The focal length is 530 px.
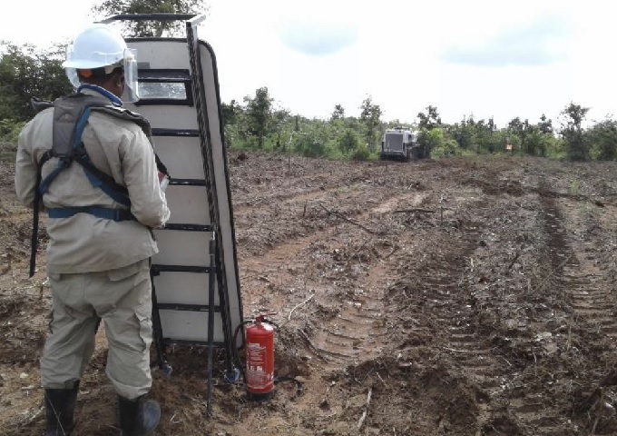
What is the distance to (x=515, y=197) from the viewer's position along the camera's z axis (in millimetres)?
14586

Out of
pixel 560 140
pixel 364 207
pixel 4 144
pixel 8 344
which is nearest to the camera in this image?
pixel 8 344

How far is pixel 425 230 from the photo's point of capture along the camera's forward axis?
9.72m

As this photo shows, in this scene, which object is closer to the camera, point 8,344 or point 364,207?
point 8,344

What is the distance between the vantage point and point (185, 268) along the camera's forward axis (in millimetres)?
3709

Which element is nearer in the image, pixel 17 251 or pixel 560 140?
pixel 17 251

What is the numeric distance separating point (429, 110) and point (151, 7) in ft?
74.5

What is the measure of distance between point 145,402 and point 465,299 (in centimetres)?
394

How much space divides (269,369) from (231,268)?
760mm

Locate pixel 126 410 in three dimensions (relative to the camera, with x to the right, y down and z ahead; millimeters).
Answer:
(-1022, 1078, 2992)

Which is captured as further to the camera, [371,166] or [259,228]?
[371,166]

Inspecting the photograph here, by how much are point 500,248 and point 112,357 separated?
22.4 ft

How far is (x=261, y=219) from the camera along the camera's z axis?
10.2 m

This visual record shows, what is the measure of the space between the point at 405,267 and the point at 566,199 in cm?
920

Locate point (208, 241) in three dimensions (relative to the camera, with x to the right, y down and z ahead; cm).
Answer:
(-69, 16, 365)

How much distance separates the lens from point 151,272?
371cm

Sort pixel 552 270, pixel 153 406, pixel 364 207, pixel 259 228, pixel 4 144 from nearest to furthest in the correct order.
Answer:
pixel 153 406 < pixel 552 270 < pixel 259 228 < pixel 364 207 < pixel 4 144

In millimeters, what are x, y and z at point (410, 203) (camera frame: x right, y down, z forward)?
(2422, -334, 12641)

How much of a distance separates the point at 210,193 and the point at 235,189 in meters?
11.1

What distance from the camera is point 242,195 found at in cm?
1340

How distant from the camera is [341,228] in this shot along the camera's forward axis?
973 cm

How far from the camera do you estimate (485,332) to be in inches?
202

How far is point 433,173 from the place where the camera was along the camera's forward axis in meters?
19.6
